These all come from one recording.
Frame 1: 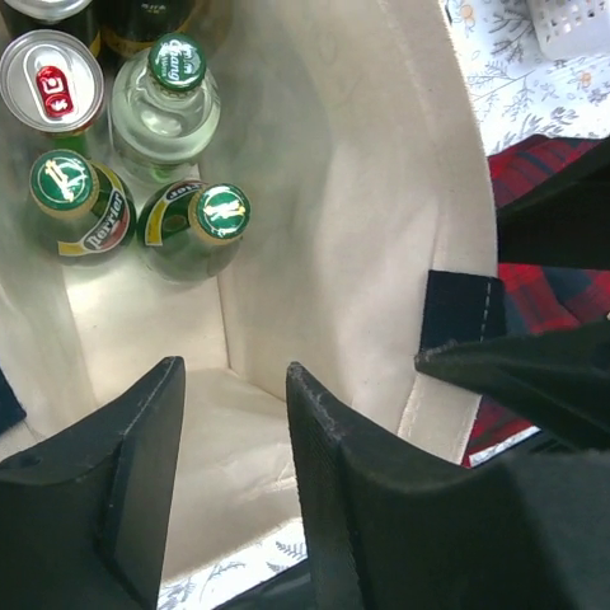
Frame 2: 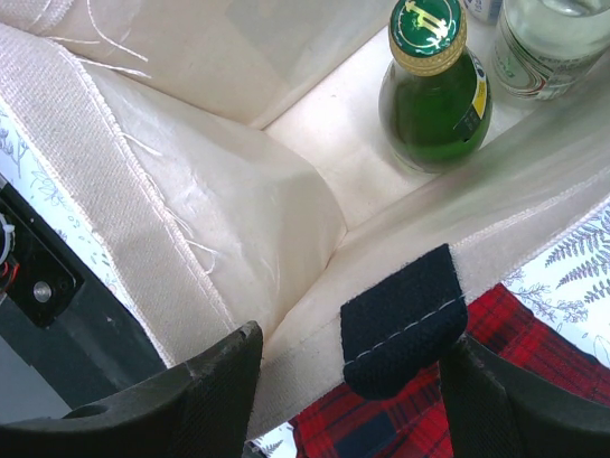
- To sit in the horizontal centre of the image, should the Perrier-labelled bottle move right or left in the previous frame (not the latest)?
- right
